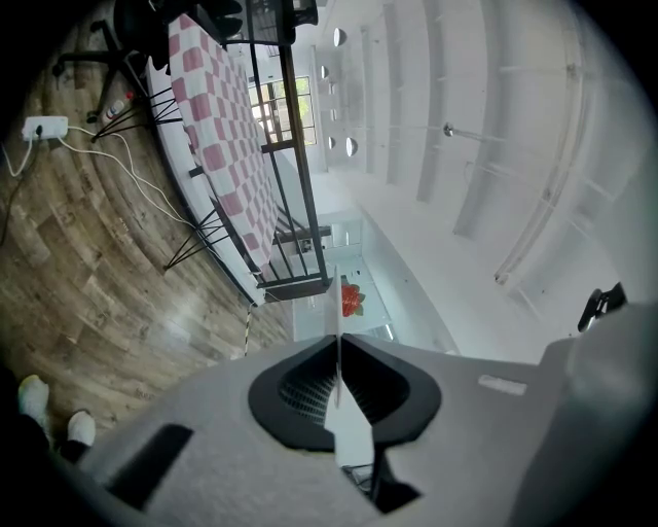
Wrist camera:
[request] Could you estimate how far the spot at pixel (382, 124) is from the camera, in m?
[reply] 4.101 meters.
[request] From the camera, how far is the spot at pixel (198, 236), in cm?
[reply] 126.5 centimeters.
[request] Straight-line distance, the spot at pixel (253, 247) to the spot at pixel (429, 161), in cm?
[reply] 453.3 centimeters.
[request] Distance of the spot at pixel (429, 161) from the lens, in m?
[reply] 3.187 meters.
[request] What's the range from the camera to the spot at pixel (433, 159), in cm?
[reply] 304.0 centimeters.
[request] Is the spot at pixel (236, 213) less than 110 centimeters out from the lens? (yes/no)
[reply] Yes.
